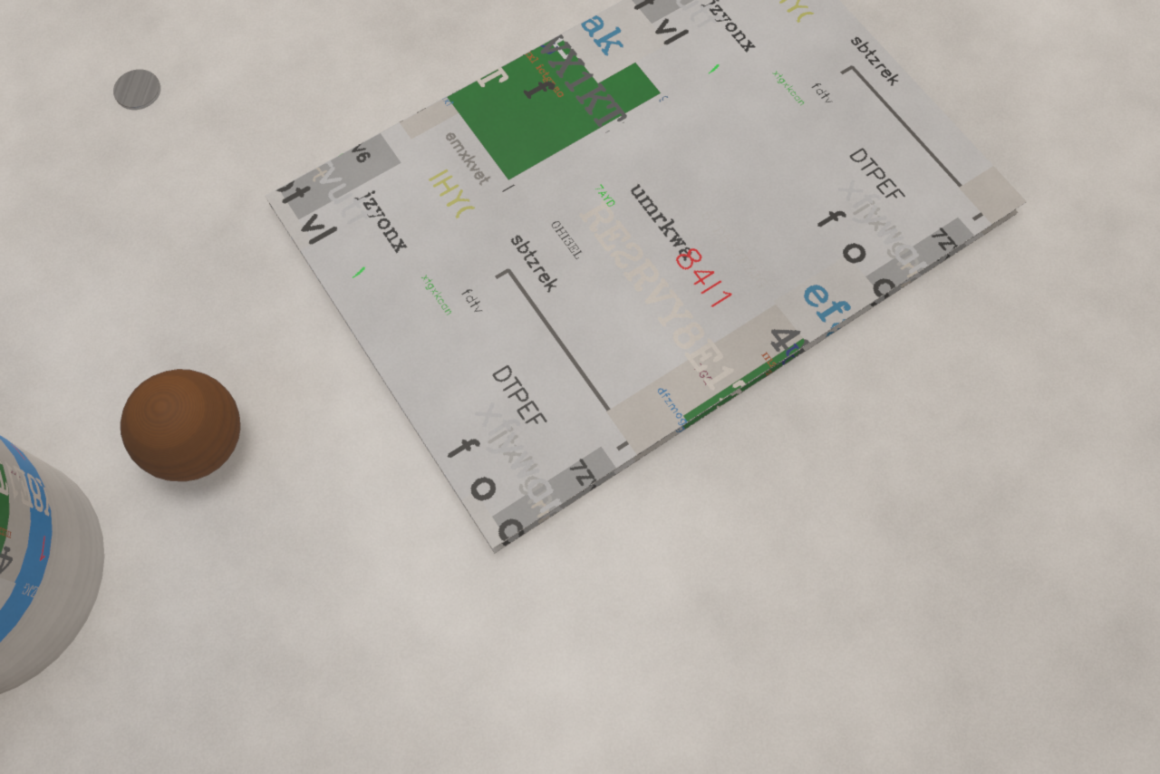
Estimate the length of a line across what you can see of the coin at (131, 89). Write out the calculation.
True size ≈ 2.0 cm
Edges: (113, 89), (160, 89)
Size in the image = 160 - 113 = 47 px
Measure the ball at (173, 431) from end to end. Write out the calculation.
True size ≈ 3.8 cm
Edges: (139, 466), (220, 384)
Size in the image = sqrt((220 - 139)^2 + (466 - 384)^2) = 115 px
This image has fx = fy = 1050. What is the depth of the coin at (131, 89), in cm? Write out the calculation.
Distance = focal length * true size / size in the image = 1050 * 2.0 / 47 = 44.7 cm
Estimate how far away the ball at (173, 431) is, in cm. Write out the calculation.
Distance = focal length * true size / size in the image = 1050 * 3.8 / 115 = 34.7 cm
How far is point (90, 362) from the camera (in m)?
0.40
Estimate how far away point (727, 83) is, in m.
0.43
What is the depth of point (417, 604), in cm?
37.1
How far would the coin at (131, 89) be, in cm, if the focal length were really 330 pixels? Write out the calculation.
Distance = focal length * true size / size in the image = 330 * 2.0 / 47 = 14.0 cm
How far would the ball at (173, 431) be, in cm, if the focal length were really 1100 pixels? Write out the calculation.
Distance = focal length * true size / size in the image = 1100 * 3.8 / 115 = 36.3 cm
